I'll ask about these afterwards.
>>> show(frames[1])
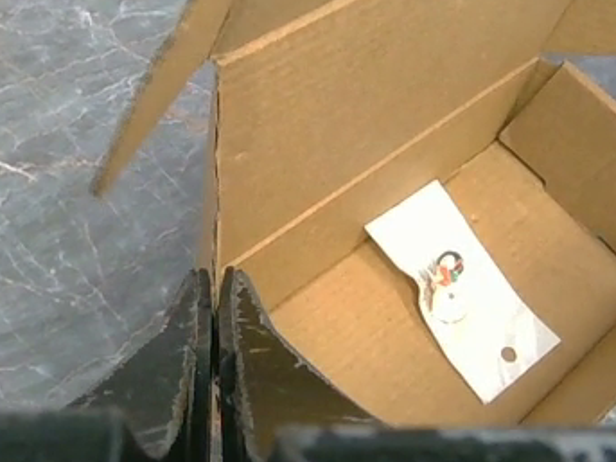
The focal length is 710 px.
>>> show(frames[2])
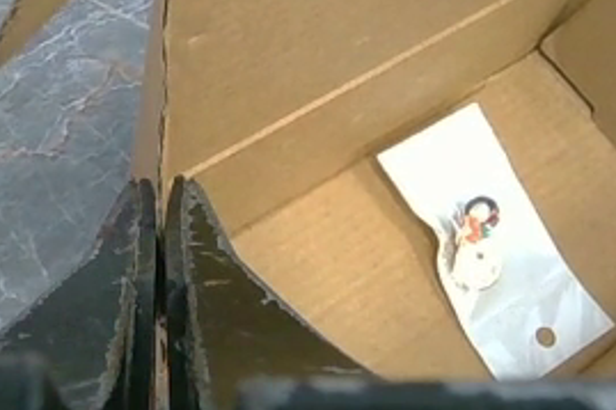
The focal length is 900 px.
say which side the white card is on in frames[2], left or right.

Right

